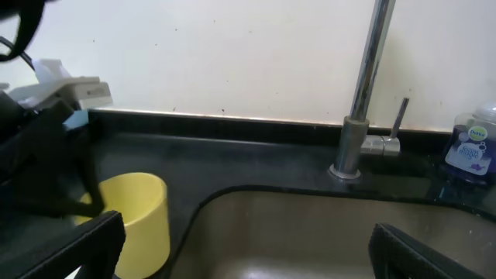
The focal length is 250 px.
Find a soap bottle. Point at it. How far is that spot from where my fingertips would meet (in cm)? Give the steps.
Where the fingertips would meet: pixel (247, 231), depth ≈ 9.7 cm
Soap bottle: pixel (469, 156), depth ≈ 39.5 cm
Forward = object depth - fingertip depth = 39.5 - 9.7 = 29.8 cm
Right of the fingertips ≈ 34.8 cm
Down from the fingertips ≈ -1.2 cm
Straight-line distance = √(forward² + right² + down²) = √(29.8² + 34.8² + (-1.2)²) = 45.8 cm
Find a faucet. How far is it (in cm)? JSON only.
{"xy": [357, 143], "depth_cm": 37.3}
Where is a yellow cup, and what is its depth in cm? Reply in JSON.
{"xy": [133, 191], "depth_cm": 26.2}
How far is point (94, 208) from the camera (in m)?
0.214
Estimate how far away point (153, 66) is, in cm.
47.0
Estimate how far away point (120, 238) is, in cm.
9.4
